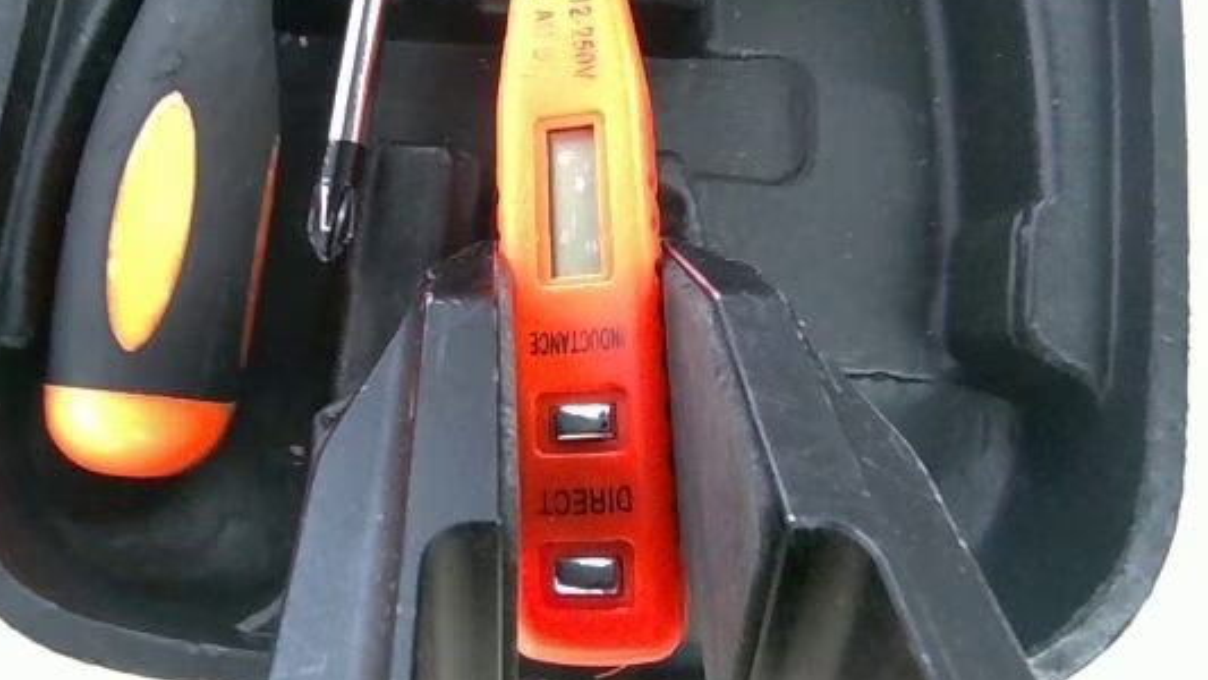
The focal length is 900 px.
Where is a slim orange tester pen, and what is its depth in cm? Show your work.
Pixel: (570, 225)
Opposite edges: (500, 180), (656, 172)
Size in pixels = √((656 − 500)² + (180 − 172)²) = 156 px
True size ≈ 1.7 cm
Distance from the camera = focal length × true size / size in pixels = 900 × 1.7 / 156 = 9.8 cm
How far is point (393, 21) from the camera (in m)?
0.12
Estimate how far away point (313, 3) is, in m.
0.12
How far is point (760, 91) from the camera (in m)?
0.13
